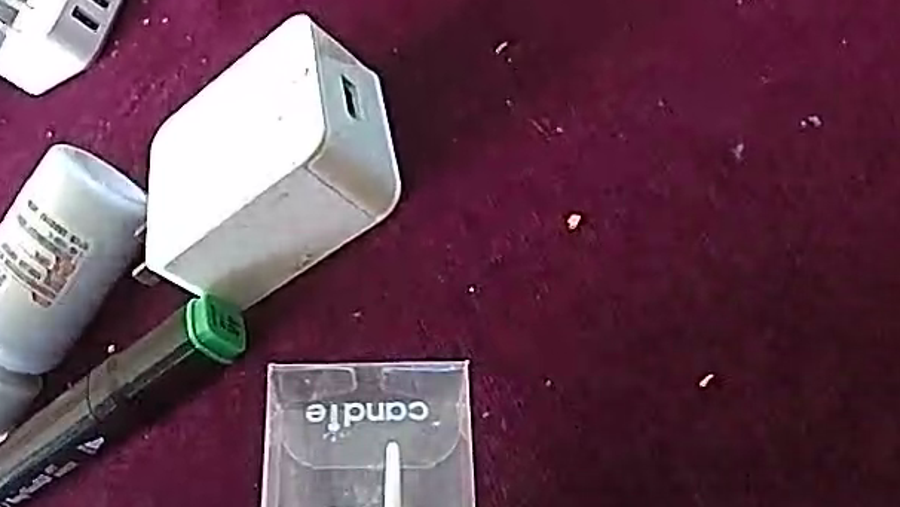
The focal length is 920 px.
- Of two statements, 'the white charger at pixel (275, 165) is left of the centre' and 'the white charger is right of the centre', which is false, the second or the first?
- the second
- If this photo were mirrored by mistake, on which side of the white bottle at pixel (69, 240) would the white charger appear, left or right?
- left
